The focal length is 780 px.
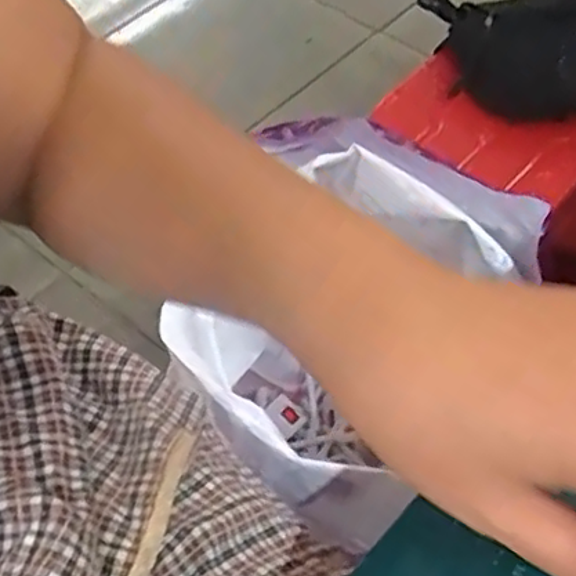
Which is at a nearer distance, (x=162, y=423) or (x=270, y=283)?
(x=270, y=283)

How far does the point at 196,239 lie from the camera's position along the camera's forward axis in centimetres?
27.2

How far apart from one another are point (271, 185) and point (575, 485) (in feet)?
0.459

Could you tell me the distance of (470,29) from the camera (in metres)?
0.760

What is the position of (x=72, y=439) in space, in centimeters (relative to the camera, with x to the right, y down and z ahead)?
(-9.6, 6.8, 34.9)

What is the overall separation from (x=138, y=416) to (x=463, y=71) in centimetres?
55.0

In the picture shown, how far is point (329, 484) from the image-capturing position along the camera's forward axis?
1.518 feet

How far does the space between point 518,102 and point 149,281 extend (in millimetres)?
562

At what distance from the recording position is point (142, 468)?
0.367 meters

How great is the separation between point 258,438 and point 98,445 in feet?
0.407

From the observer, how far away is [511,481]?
200mm

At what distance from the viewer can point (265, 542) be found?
382mm

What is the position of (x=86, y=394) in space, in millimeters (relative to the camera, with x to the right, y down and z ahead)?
(-107, 57, 419)

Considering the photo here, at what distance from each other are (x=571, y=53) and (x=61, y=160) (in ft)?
1.836

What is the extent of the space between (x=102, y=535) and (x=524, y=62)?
608mm

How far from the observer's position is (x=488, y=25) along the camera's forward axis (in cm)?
73.6

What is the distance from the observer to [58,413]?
0.357 m

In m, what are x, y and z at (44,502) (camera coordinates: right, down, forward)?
(-0.098, 0.087, 0.316)

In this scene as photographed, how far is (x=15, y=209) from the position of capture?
35.7 cm
